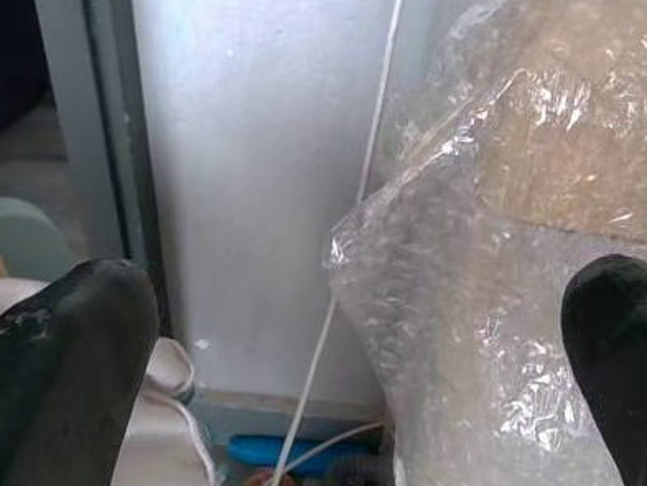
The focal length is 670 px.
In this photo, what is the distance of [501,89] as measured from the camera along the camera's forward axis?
0.167m

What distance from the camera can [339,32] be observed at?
0.728 m

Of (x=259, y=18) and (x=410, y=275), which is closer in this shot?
(x=410, y=275)

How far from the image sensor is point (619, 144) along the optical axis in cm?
15.6

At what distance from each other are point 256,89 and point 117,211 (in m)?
0.244

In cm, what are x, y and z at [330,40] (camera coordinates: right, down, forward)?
(0.7, -22.1, 73.4)

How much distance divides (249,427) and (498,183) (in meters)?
0.891

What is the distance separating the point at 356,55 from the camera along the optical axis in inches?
29.09

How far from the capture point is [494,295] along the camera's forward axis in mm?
190

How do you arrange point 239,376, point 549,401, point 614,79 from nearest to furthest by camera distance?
point 614,79, point 549,401, point 239,376

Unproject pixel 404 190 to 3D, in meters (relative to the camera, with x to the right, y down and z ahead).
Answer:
(0.023, -0.015, 0.190)

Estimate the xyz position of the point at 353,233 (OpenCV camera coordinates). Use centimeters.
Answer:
(0.9, -0.3, 20.5)

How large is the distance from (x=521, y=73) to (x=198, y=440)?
0.232 metres

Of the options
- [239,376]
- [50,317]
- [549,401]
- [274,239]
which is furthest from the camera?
[239,376]

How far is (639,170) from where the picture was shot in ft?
0.511

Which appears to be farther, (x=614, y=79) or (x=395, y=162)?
(x=395, y=162)

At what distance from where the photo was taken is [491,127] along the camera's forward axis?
17.1 cm

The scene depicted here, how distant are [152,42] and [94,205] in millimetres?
218

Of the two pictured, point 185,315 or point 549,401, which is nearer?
point 549,401

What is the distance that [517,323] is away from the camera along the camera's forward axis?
0.624 ft

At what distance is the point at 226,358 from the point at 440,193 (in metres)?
0.894

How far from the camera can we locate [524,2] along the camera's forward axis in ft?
0.554

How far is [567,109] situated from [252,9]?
2.059 ft
